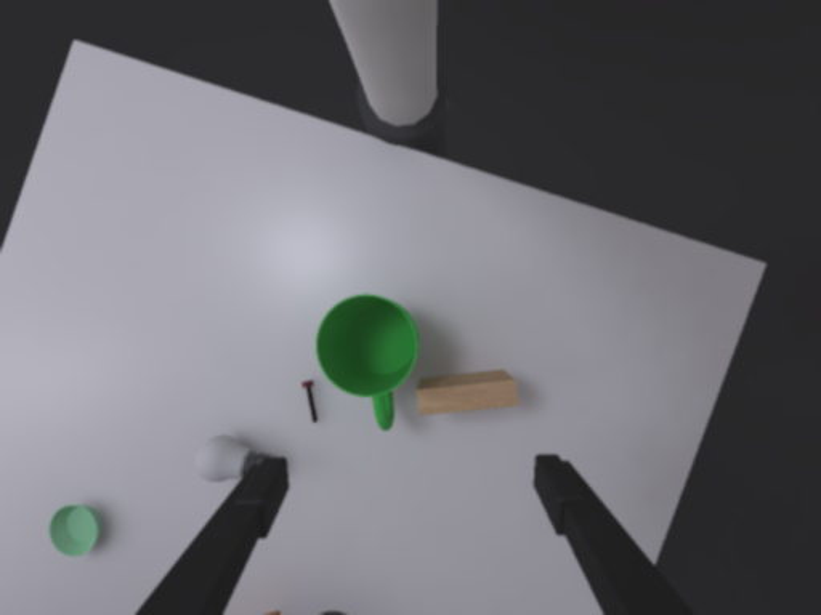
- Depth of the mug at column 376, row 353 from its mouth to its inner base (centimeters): 8.1
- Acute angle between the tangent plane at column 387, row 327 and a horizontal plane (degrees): 0
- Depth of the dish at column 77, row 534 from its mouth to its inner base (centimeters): 1.2
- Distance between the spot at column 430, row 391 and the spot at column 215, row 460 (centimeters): 21.4
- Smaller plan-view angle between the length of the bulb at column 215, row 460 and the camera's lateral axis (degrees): 9
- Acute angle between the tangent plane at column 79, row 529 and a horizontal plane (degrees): 1
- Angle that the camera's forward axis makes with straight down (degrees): 5
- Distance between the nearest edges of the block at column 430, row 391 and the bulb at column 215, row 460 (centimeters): 15.3
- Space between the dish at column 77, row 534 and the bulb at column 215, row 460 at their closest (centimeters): 13.3
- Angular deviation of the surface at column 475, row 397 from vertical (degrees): 90
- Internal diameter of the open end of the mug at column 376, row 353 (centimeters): 7.9
